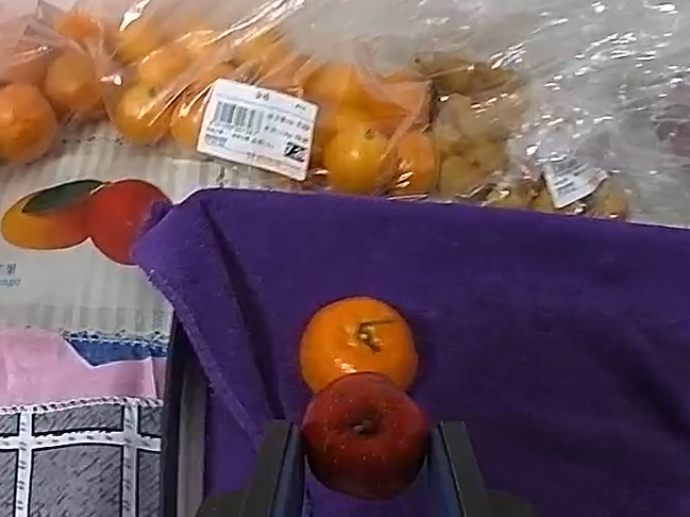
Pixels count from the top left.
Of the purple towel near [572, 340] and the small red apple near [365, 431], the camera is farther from the purple towel.
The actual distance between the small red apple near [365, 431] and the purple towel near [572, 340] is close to twenty centimetres.
